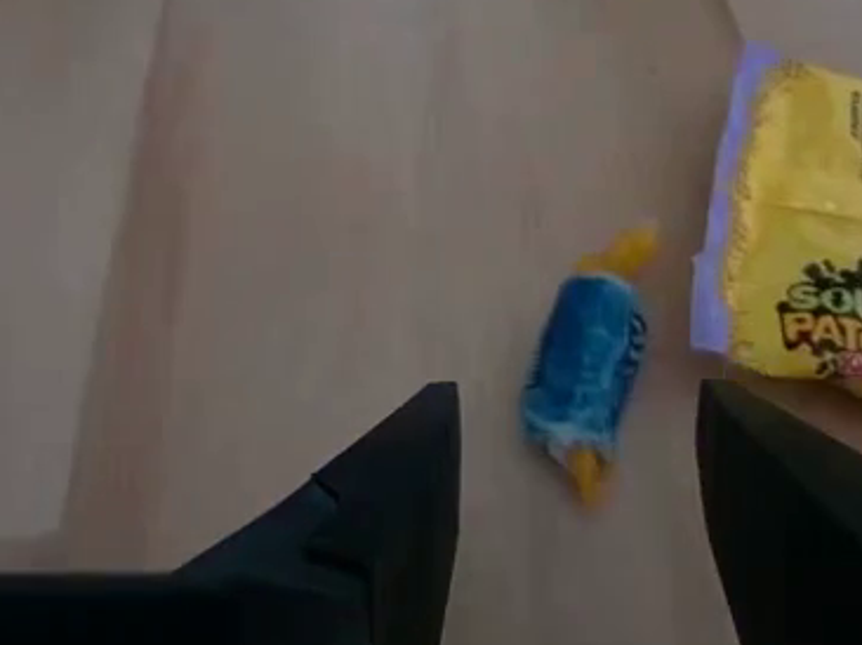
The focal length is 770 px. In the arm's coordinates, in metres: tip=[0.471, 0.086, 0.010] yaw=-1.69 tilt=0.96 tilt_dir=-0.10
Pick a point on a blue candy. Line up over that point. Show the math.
Blue candy: at (587, 363)
Going straight down, the gripper lands at: (560, 432)
Gap right in the picture ≈ 0.005 m
Gap up in the picture ≈ 0.011 m
Picture right, in the arm's axes = (cos(yaw), sin(yaw)) = (cos(-1.69), sin(-1.69)) = (-0.119, -0.993)
Picture up, in the arm's axes = (-sin(yaw), cos(yaw)) = (0.993, -0.119)
Move = gap right · picture right + gap up · picture up = 0.005 · (-0.119, -0.993) + 0.011 · (0.993, -0.119) = (0.010, -0.006) m
Goal = tip + move = (0.471, 0.086) + (0.010, -0.006) = (0.481, 0.080) m
Distance to move = √(0.010² + (-0.006)²) = 0.012 m
Lined up to begin with (within 0.02 m)? 0.012 < 0.02, so yes
